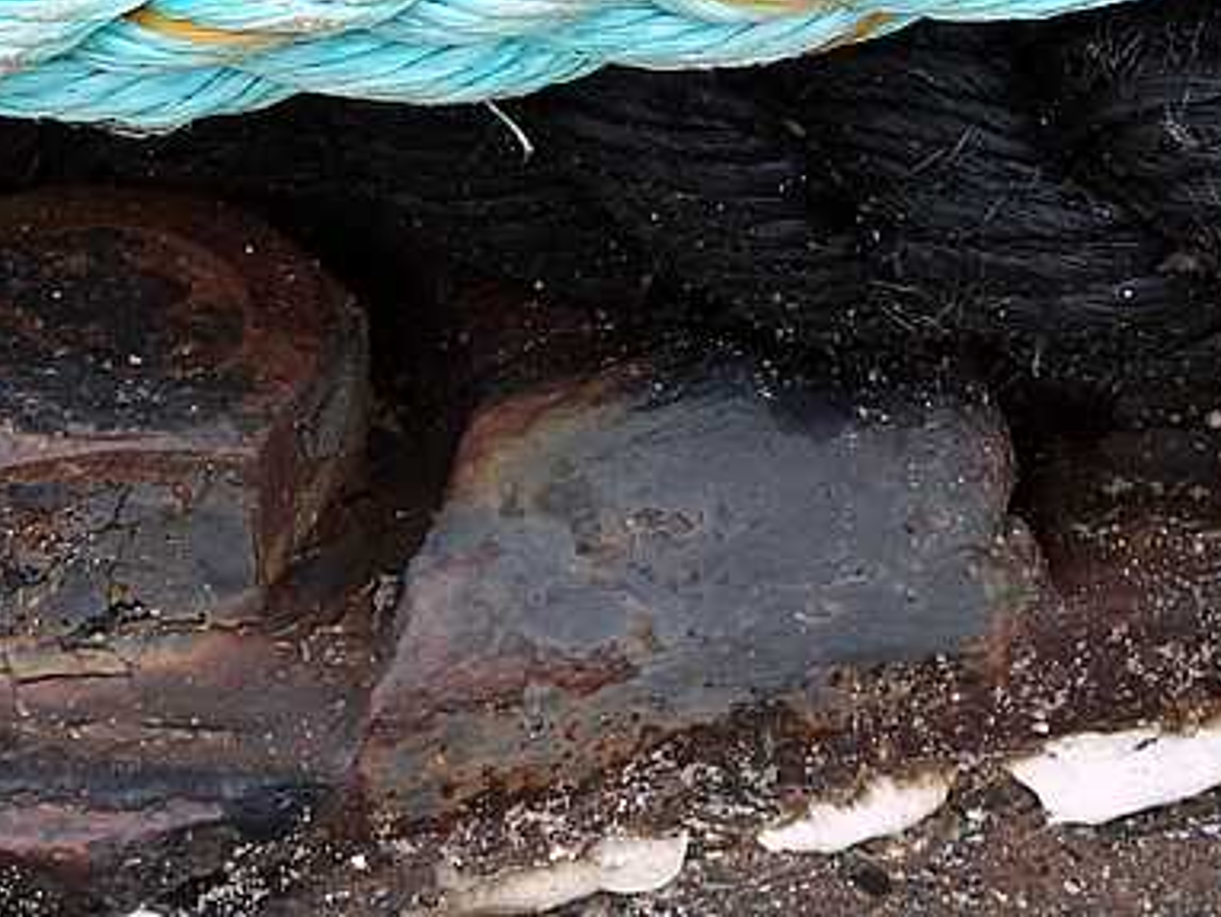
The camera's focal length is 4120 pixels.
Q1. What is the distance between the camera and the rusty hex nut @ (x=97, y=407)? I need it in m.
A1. 0.537m

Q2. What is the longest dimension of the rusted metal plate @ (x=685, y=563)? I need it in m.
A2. 0.089m

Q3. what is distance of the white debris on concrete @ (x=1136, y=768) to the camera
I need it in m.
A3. 0.540m

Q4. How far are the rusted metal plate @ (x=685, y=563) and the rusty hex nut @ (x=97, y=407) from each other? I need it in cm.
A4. 7.9cm

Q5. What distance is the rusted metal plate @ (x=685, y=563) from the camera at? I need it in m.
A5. 0.542m

